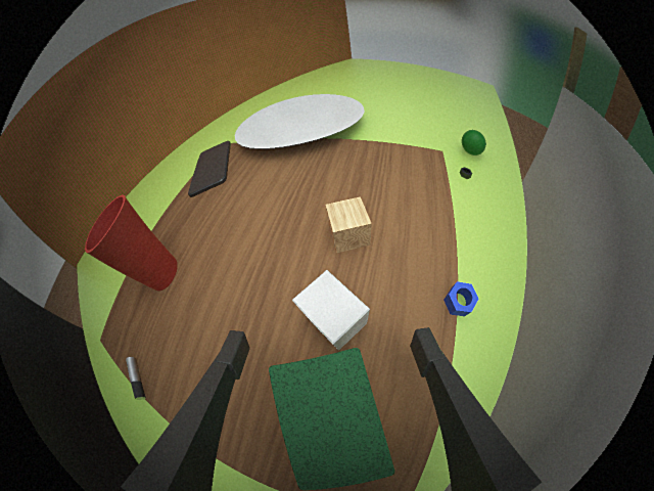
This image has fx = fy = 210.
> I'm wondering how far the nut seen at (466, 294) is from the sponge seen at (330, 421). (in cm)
~14.8cm
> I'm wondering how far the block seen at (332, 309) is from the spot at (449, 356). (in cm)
~10.7cm
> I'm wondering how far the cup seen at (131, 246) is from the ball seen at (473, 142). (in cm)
~45.2cm
